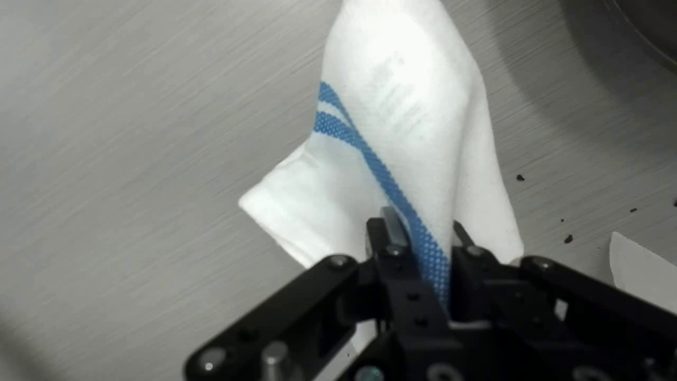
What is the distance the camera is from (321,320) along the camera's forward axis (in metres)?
0.107

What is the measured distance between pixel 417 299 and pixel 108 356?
0.484 meters

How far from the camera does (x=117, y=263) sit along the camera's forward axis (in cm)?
40.2

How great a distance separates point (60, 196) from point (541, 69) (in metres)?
0.450

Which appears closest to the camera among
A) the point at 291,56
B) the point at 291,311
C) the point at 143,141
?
the point at 291,311

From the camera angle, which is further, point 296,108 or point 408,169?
point 296,108

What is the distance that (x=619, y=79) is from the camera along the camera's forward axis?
0.989 feet

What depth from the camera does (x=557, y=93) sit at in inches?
12.16

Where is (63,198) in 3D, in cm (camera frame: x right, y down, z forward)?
(-27.1, 0.6, 38.2)

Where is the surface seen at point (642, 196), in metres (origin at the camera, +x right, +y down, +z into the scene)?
(0.257, 0.004, 0.330)

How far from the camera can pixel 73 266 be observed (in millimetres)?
409

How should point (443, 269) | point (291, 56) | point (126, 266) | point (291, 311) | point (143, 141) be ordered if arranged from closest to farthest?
point (291, 311) → point (443, 269) → point (291, 56) → point (143, 141) → point (126, 266)

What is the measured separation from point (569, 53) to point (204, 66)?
0.291 metres

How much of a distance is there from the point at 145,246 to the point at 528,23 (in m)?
0.398

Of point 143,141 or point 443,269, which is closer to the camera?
point 443,269

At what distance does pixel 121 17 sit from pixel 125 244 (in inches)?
8.39

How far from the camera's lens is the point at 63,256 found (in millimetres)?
406

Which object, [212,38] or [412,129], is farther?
[212,38]

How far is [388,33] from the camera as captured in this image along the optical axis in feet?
0.497

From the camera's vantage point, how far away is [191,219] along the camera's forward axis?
37.5cm

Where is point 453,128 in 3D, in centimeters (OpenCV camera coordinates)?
(4.3, -2.4, 14.5)

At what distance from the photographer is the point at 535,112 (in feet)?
1.032

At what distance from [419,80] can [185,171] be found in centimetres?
27.4
